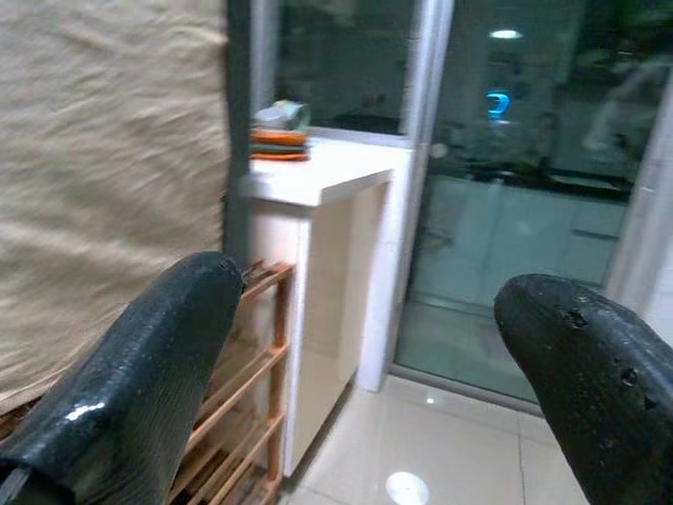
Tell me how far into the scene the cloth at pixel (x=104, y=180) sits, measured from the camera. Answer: It's 41.1 centimetres away.
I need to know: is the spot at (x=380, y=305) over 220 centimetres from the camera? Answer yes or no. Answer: no
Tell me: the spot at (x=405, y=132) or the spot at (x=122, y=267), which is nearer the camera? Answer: I'd say the spot at (x=122, y=267).
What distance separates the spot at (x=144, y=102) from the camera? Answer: Close to 43.4 centimetres.
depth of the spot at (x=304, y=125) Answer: About 106.4 centimetres from the camera.
